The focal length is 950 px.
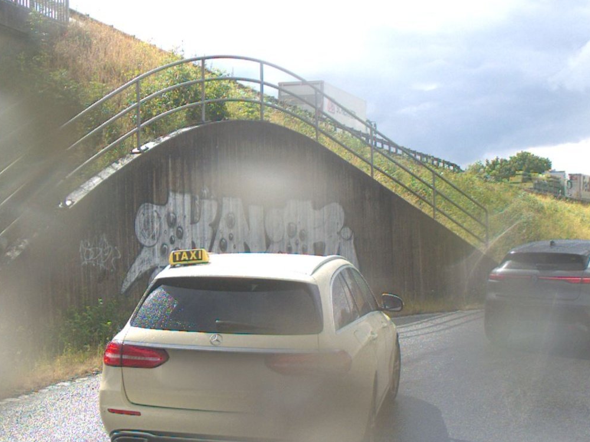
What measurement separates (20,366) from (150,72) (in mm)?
7577

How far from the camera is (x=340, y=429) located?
5.74m

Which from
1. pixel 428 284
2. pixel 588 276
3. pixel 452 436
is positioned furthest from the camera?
pixel 428 284

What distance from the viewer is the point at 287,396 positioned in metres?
5.79

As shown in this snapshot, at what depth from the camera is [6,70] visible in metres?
20.0

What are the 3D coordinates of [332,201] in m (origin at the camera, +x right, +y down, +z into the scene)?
(0.80, -0.39, 20.76)

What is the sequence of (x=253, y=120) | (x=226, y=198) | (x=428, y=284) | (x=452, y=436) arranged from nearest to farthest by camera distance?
(x=452, y=436), (x=226, y=198), (x=253, y=120), (x=428, y=284)

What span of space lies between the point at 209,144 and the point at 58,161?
3872mm

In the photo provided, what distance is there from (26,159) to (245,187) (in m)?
5.70

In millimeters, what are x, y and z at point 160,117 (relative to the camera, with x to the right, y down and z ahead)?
(-2545, -1864, 17889)

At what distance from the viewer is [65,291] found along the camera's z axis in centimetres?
1415

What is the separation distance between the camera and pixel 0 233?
13767 millimetres

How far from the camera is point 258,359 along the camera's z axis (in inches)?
229

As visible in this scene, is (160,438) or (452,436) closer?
(160,438)

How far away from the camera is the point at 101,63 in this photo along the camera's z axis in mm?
20471

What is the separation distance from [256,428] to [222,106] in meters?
13.7

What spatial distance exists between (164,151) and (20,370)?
6.66 m

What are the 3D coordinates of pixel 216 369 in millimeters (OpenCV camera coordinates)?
(-496, 889, 5935)

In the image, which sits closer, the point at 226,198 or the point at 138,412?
the point at 138,412

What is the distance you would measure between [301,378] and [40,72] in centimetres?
1369

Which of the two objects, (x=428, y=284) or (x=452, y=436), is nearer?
(x=452, y=436)

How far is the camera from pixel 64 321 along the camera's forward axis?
1355 centimetres

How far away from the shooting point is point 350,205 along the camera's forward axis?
2116 centimetres
